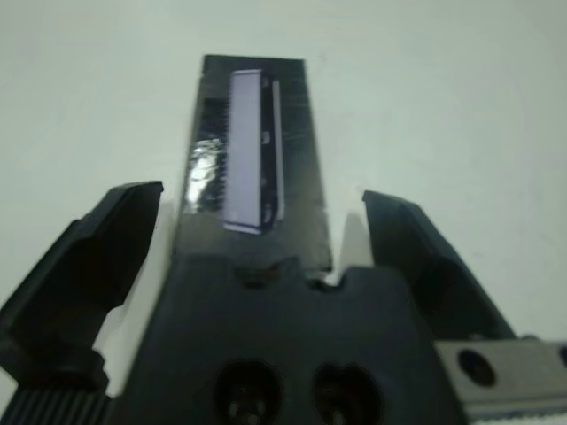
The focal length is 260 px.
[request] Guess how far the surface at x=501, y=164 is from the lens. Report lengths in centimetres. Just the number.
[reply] 15.2
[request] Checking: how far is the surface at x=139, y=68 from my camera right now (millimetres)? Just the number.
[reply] 175
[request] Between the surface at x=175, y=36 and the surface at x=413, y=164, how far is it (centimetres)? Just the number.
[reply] 18.7
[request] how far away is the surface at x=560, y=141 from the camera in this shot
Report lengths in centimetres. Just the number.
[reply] 16.7
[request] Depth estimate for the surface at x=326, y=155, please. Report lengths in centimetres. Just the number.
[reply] 14.8
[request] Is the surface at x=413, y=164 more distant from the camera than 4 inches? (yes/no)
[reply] Yes.
